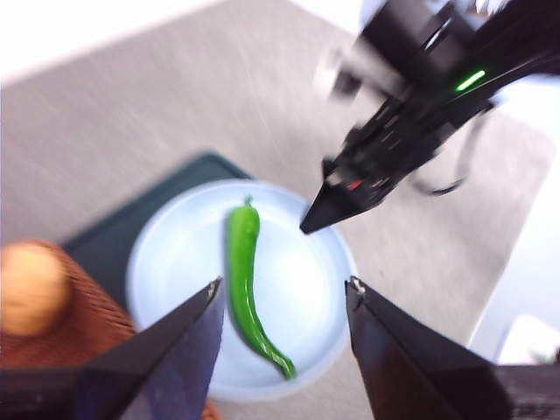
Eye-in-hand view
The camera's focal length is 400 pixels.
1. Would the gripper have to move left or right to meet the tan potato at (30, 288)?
Left
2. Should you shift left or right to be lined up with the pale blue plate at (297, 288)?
Right
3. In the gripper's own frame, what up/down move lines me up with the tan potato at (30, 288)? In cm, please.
Down by 12.1 centimetres
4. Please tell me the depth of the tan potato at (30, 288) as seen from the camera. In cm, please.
36.2 centimetres
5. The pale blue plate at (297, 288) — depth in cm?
43.8 centimetres
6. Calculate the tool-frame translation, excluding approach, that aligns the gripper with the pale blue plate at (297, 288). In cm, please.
Right by 1.3 centimetres and down by 16.2 centimetres
